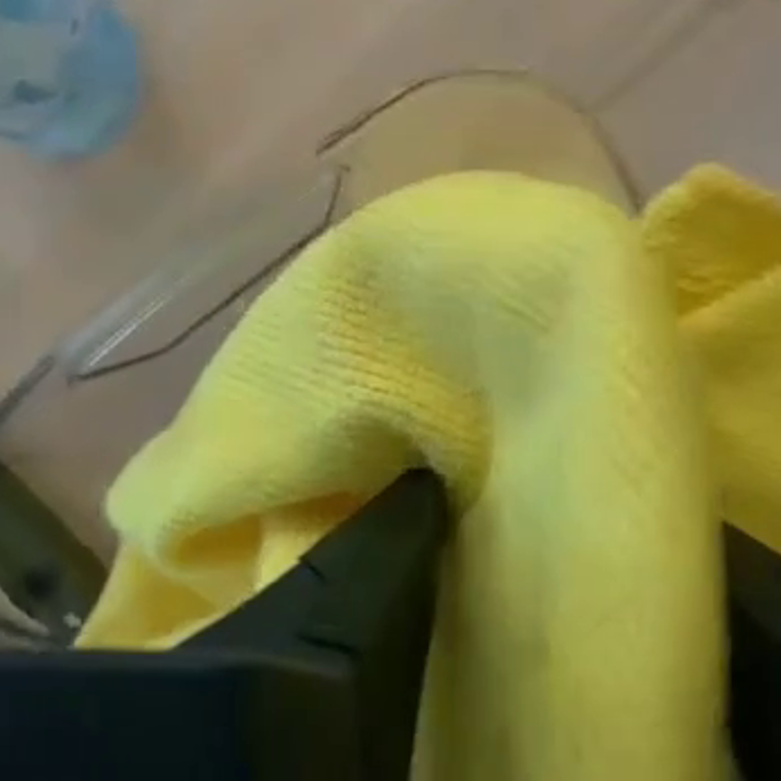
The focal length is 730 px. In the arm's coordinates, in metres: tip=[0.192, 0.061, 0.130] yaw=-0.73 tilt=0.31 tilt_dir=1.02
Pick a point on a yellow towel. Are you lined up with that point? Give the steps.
Yellow towel: at (578, 531)
Spot straight below the gripper: (533, 508)
Offset right in the picture ≈ 0.004 m
Offset up in the picture ≈ 0.004 m
Picture right, in the arm's axes = (cos(yaw), sin(yaw)) = (cos(-0.73), sin(-0.73)) = (0.745, -0.667)
Picture up, in the arm's axes = (-sin(yaw), cos(yaw)) = (0.667, 0.745)
Move = offset right × picture right + offset up × picture up = 0.004 × (0.745, -0.667) + 0.004 × (0.667, 0.745) = (0.006, 0.000) m
Target = tip + move = (0.192, 0.061) + (0.006, 0.000) = (0.198, 0.061) m
Length of the move = √(0.006² + 0.000²) = 0.006 m
Lined up (within 0.02 m)? 0.006 < 0.02, so yes
